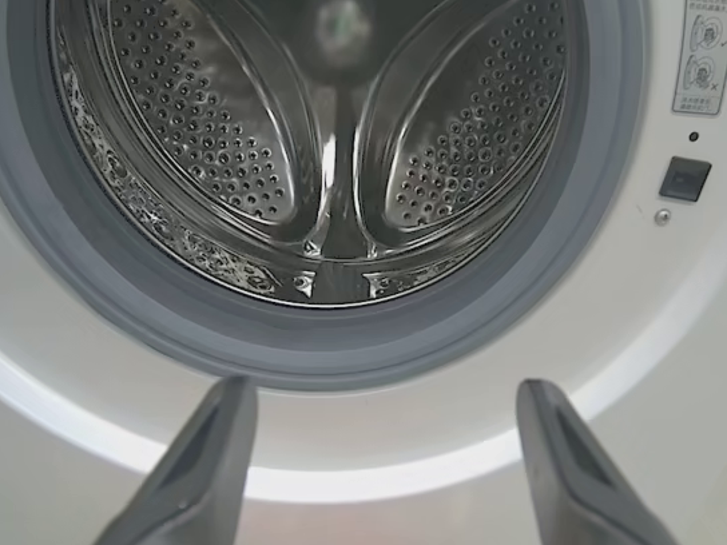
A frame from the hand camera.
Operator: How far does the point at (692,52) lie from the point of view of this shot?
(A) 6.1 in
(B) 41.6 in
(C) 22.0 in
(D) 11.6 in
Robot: D
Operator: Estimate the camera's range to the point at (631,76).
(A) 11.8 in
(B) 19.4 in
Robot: A
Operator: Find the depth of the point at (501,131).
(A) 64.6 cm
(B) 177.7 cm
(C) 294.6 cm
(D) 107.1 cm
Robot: A
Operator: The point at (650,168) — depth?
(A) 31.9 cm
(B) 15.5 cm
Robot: A
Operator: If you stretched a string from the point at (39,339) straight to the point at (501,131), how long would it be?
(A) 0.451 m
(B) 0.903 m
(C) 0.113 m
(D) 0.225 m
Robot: A
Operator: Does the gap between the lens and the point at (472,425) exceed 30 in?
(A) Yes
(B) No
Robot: B
